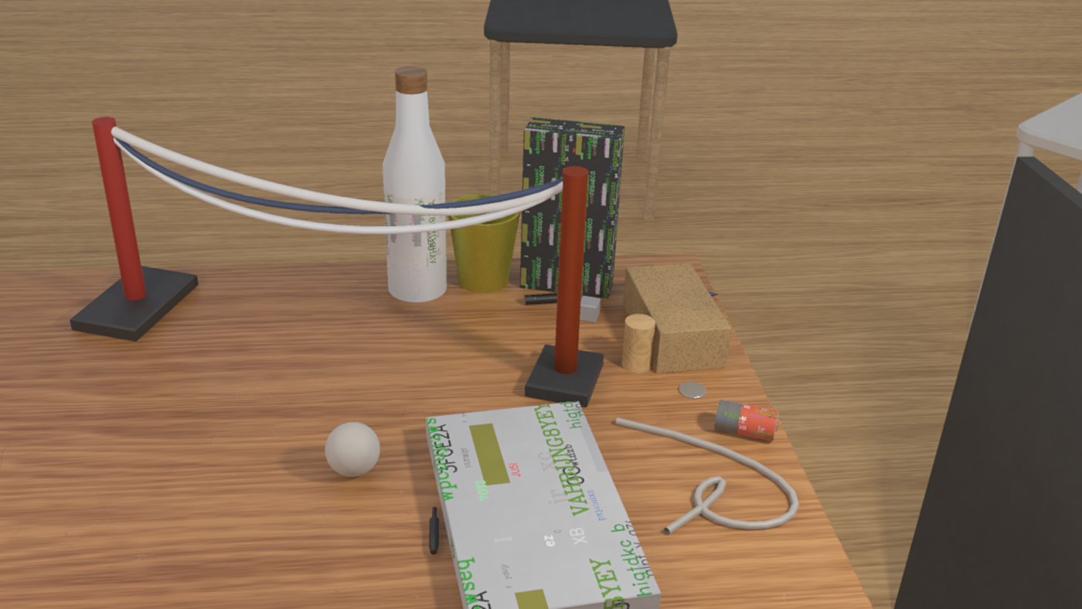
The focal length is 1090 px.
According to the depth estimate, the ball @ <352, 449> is 83.9 cm from the camera.
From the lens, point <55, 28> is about 384.8 cm away.
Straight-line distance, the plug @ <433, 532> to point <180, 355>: 34.8 cm.
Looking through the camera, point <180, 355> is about 100.5 cm away.
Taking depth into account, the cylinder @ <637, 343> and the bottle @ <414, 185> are 26.1 cm apart.
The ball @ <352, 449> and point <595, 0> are 203.5 cm apart.
